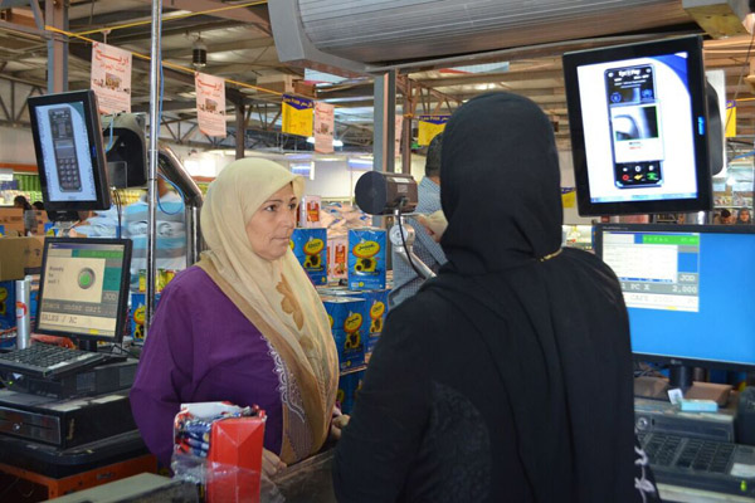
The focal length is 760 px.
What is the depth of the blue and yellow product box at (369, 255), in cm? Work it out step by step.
Endpoints: (367, 227), (367, 290)
True size ≈ 29.5 cm
Size in the image = 290 - 227 = 63 px
Distance from the camera = focal length × true size / size in the image = 760 × 29.5 / 63 = 355.9 cm
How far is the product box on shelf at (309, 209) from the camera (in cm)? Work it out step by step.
Endpoints: (309, 195), (309, 227)
True size ≈ 25.4 cm
Size in the image = 227 - 195 = 32 px
Distance from the camera = focal length × true size / size in the image = 760 × 25.4 / 32 = 603.2 cm
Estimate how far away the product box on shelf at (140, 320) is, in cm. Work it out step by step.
Endpoints: (143, 292), (137, 342)
True size ≈ 22.5 cm
Size in the image = √((143 - 137)² + (342 - 292)²) = 50 px
Distance from the camera = focal length × true size / size in the image = 760 × 22.5 / 50 = 342.0 cm
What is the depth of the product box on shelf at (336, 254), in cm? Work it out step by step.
Endpoints: (337, 235), (337, 281)
True size ≈ 28.9 cm
Size in the image = 281 - 235 = 46 px
Distance from the camera = focal length × true size / size in the image = 760 × 28.9 / 46 = 477.5 cm
